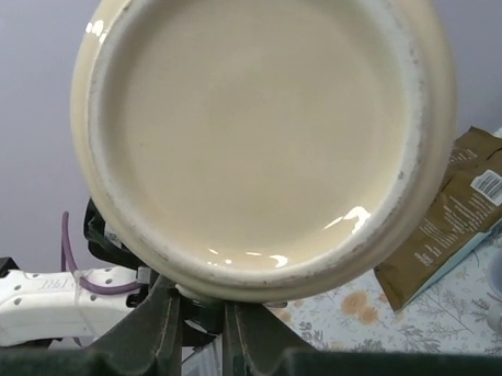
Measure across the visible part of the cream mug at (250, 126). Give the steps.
Actual size ≈ 8.1 cm
Edges: (72, 126), (455, 126)
Size in pixels = 455 - 72 = 383 px
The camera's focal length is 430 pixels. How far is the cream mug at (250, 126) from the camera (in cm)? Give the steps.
Distance = focal length × actual size / size in pixels = 430 × 8.1 / 383 = 9.1 cm
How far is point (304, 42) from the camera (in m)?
0.087
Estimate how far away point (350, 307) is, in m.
0.679
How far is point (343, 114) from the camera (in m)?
0.088
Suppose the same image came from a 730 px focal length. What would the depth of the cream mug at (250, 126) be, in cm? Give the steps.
Distance = focal length × actual size / size in pixels = 730 × 8.1 / 383 = 15.4 cm
